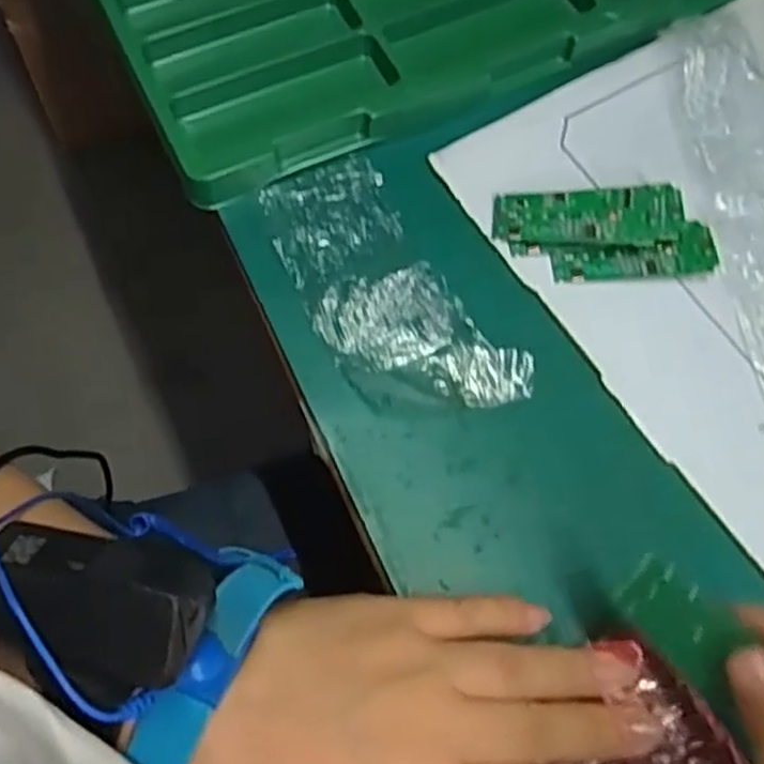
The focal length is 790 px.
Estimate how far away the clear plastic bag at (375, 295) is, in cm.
35.5
